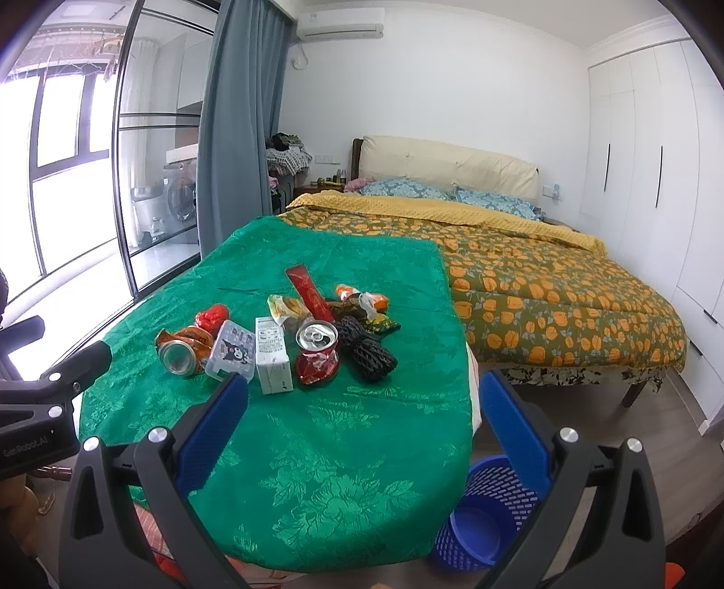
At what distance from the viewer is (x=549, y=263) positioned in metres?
0.885

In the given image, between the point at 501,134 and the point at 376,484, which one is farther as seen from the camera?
the point at 501,134

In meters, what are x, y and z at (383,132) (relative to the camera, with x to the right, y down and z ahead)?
(0.212, -1.560, 2.244)

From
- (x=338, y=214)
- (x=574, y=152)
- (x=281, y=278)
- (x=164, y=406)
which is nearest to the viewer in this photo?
(x=164, y=406)

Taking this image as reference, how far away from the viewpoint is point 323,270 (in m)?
0.675

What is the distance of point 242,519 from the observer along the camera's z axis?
0.176 metres

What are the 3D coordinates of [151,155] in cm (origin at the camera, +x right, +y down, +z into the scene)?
(-220.2, -152.2, 200.8)

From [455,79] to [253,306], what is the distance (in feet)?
8.746

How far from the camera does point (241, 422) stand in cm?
27.9

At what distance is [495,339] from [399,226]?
2.135 feet

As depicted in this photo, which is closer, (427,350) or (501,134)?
(427,350)

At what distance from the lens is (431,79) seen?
190.5 centimetres

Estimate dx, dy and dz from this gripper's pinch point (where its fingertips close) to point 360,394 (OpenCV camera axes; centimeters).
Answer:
(-0.1, 8.2, 21.1)

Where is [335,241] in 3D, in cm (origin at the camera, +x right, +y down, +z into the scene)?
(-7.9, -18.6, 86.8)

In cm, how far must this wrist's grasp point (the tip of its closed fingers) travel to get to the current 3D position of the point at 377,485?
17.5

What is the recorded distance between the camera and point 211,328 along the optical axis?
40.3 cm

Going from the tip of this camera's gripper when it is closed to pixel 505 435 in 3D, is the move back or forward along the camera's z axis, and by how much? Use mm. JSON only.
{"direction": "back", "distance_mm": 42}

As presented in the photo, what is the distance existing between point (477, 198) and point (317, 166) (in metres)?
1.558

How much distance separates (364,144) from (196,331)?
241.5cm

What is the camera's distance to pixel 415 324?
1.624 feet

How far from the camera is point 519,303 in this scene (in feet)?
2.144

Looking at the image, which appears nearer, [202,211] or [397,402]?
[397,402]

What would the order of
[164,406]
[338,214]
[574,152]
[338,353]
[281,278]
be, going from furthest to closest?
1. [574,152]
2. [338,214]
3. [281,278]
4. [338,353]
5. [164,406]

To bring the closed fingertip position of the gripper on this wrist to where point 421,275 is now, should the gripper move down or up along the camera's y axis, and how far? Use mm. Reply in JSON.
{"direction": "up", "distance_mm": 99}

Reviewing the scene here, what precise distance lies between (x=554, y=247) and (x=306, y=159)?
224.9cm

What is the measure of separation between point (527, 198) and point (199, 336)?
2.649 metres

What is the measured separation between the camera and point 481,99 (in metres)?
1.885
